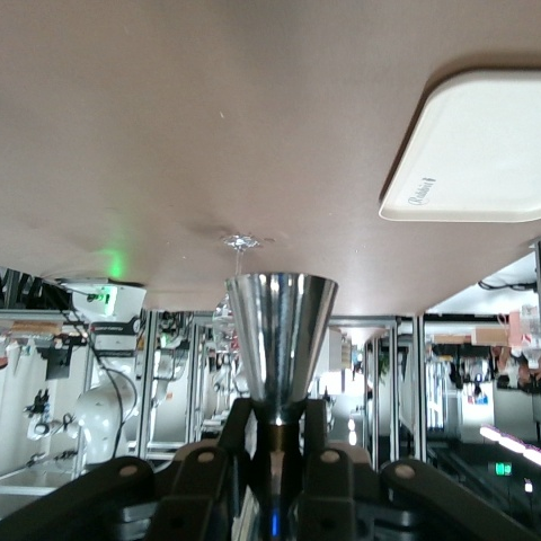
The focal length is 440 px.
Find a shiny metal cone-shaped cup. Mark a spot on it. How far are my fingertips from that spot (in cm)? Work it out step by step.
Where the fingertips would meet: pixel (278, 440), depth: about 16.4 cm
Shiny metal cone-shaped cup: pixel (281, 309), depth: about 14.7 cm
Forward = object depth - fingertip depth = 14.7 - 16.4 = -1.7 cm
Right of the fingertips: about 0.2 cm
Down from the fingertips: about -5.1 cm
Distance = sqrt(forward^2 + right^2 + down^2) = sqrt((-1.7)^2 + 0.2^2 + (-5.1)^2) = 5.4 cm
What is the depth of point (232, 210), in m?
0.614
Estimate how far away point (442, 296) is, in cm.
139.4
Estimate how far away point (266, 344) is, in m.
0.148
